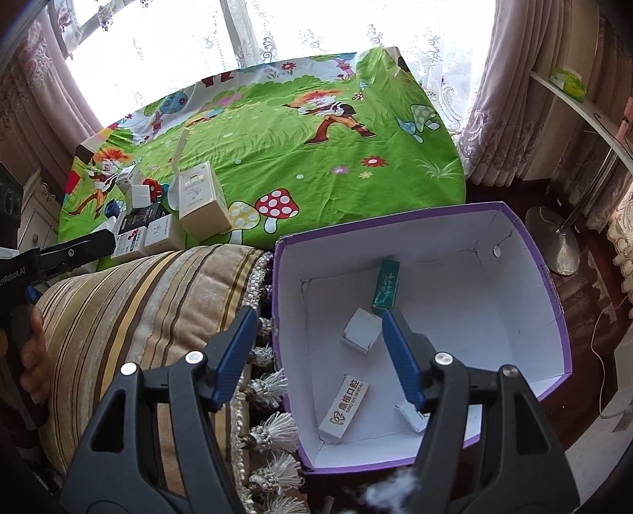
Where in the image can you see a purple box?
(550,301)

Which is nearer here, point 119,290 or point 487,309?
point 119,290

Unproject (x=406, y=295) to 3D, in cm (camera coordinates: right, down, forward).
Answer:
(12.0, 7.0, 32.0)

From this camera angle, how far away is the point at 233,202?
12.53 inches

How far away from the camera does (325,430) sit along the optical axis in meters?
0.226

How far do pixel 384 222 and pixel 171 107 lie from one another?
0.756 meters

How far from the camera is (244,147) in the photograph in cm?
39.4

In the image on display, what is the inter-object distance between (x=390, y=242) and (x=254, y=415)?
24.3 cm

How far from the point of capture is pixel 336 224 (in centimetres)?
27.2

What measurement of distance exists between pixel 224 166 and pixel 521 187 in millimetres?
1451

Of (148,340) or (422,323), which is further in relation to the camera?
(422,323)

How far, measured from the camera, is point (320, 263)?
31.3 centimetres

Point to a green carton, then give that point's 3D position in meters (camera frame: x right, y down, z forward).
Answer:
[386, 285], at (0.084, 0.051, 0.303)

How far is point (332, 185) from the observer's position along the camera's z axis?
1.011 ft

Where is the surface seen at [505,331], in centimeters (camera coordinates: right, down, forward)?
(27.1, 12.6, 26.4)

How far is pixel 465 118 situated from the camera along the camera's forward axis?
85.3 centimetres

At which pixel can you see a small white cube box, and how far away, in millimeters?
(361, 330), 273 millimeters

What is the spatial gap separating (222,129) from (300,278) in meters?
0.371

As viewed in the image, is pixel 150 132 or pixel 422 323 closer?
pixel 422 323

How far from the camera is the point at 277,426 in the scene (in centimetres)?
13.6
